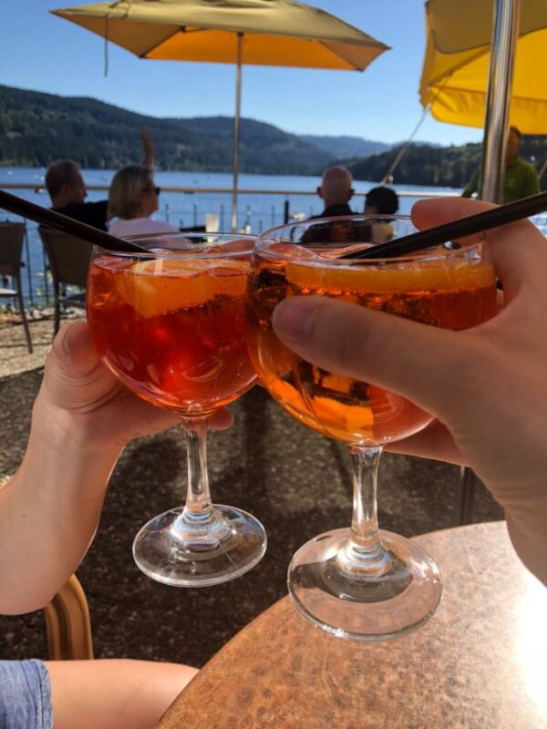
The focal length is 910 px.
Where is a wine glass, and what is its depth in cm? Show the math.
Location: (356, 409)
Opposite edges: (356, 216), (364, 639)
Size in the image = sqrt((364 - 356)**2 + (639 - 216)**2) = 423 px
True size ~ 18.0 cm
Distance from the camera = focal length * true size / size in the image = 910 * 18.0 / 423 = 38.7 cm
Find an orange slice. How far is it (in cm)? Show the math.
Location: (389, 278)
Opposite edges: (287, 278), (493, 276)
Size in the image = sqrt((493 - 287)**2 + (278 - 276)**2) = 206 px
True size ~ 7.9 cm
Distance from the camera = focal length * true size / size in the image = 910 * 7.9 / 206 = 34.9 cm
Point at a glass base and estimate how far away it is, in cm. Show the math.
Location: (363, 590)
Opposite edges: (288, 581), (439, 596)
Size in the image = sqrt((439 - 288)**2 + (596 - 581)**2) = 152 px
True size ~ 7.2 cm
Distance from the camera = focal length * true size / size in the image = 910 * 7.2 / 152 = 43.1 cm
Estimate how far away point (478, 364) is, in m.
0.324
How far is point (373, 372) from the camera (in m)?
0.326
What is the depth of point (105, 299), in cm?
42.4
